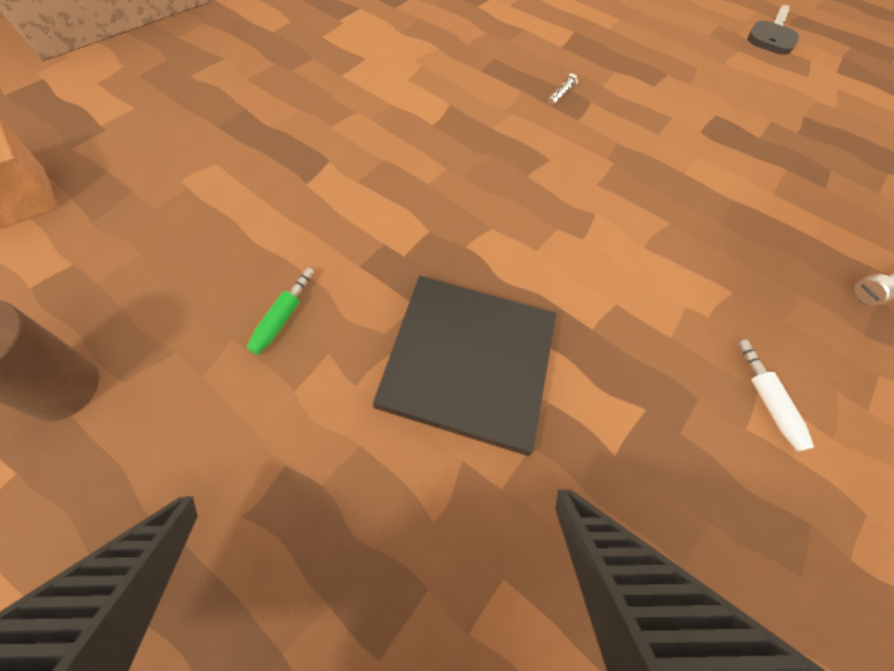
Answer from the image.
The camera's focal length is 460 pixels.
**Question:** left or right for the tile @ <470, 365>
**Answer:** Right

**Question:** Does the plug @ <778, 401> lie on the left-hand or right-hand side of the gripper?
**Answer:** Right

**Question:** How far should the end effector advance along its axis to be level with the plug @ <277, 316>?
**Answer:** 5.8 cm

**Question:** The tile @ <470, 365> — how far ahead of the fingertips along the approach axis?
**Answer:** 4.7 cm

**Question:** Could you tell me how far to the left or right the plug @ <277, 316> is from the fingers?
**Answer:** Left 3.8 cm

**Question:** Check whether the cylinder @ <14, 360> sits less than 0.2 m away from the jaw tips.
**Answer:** Yes

